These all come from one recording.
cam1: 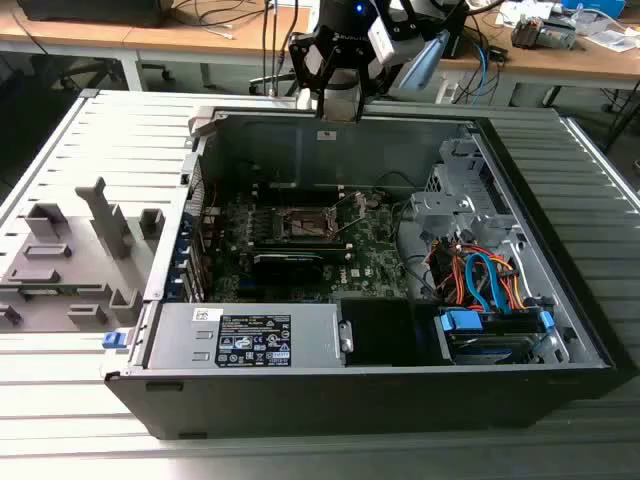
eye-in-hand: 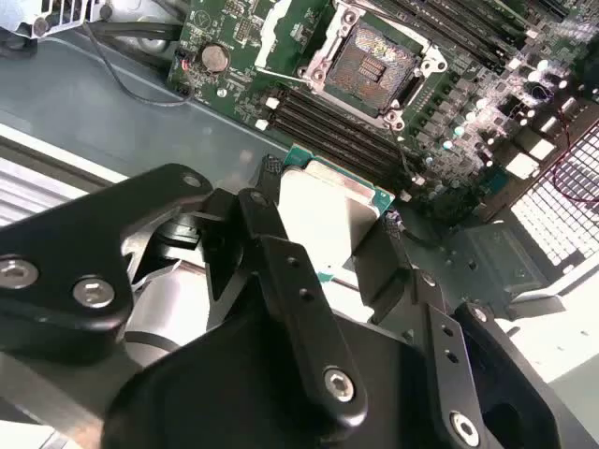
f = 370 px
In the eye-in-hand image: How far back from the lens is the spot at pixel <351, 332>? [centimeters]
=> roughly 8.7 cm
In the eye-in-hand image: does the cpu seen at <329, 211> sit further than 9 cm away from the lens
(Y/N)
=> Y
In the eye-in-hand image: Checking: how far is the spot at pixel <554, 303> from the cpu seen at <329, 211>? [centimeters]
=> roughly 18.9 cm
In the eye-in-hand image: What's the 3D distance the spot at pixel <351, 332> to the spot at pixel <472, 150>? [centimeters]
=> roughly 29.8 cm
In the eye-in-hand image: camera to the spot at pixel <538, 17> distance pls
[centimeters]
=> roughly 26.8 cm
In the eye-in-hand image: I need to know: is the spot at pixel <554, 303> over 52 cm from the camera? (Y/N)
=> N
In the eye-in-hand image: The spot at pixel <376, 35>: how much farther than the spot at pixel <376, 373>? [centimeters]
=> roughly 19.8 cm
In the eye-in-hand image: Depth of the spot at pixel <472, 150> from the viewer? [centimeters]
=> roughly 33.2 cm
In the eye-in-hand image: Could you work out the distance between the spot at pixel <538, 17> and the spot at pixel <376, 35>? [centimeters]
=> roughly 11.8 cm
